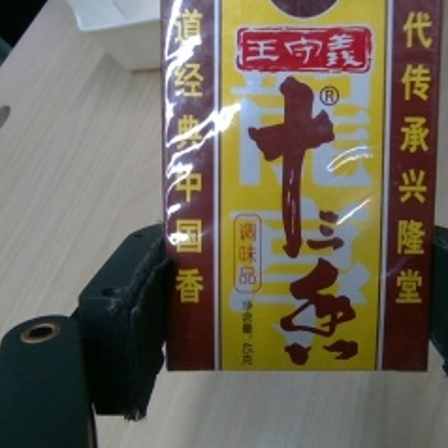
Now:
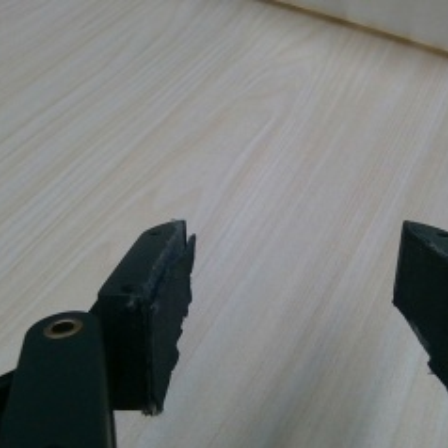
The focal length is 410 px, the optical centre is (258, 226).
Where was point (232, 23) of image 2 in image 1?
[122, 111]
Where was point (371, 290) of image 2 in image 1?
[243, 408]
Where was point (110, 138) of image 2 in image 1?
[32, 287]
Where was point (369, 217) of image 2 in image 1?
hidden
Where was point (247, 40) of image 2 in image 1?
[135, 126]
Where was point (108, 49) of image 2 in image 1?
[29, 186]
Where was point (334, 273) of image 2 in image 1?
[209, 395]
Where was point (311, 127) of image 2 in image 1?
hidden
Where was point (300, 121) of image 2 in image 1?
hidden
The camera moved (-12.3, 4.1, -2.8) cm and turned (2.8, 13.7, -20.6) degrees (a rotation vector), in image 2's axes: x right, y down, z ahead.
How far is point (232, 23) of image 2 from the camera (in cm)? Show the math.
Same point in image 1: (122, 111)
Lens distortion: small
Corrected for the turn = (122, 111) rotated by (-2.8, -13.7, 20.6) degrees = (60, 59)
Shift in x = 60 − 232 = -172 px
Pixels from centre = 60 − 258 = -198 px
Depth = (focal length × move right − pixels from centre × move ahead) / shift = (410 × (-12.3) − (-198) × (-2.8)) / (-172) = (-5043 − 554.4) / (-172) = -5597.4 / (-172) = 32.5 cm
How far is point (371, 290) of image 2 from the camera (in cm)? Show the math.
Same point in image 1: (243, 408)
Lens distortion: small
Corrected for the turn = (243, 408) rotated by (-2.8, -13.7, 20.6) degrees = (69, 407)
Shift in x = 69 − 371 = -302 px
Pixels from centre = 69 − 258 = -189 px
Depth = (focal length × move right − pixels from centre × move ahead) / shift = (410 × (-12.3) − (-189) × (-2.8)) / (-302) = (-5043 − 529.2) / (-302) = -5572.2 / (-302) = 18.5 cm
